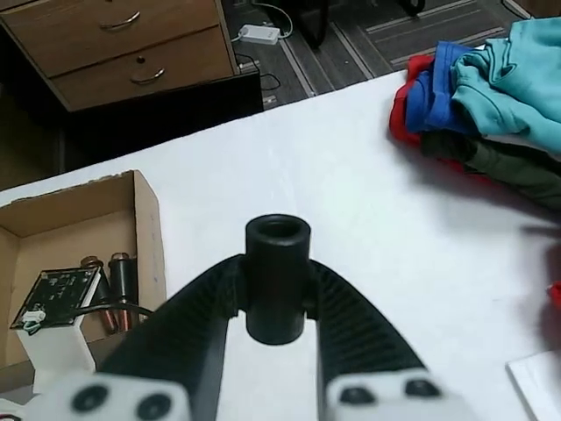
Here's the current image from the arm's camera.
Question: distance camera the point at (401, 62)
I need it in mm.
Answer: 1512 mm

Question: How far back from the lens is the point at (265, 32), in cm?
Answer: 169.9 cm

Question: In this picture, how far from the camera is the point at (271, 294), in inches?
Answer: 5.0 in

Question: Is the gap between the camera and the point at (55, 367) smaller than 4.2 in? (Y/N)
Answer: N

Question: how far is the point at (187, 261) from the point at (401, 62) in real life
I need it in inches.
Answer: 55.1 in

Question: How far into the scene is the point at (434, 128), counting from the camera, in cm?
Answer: 36.2 cm

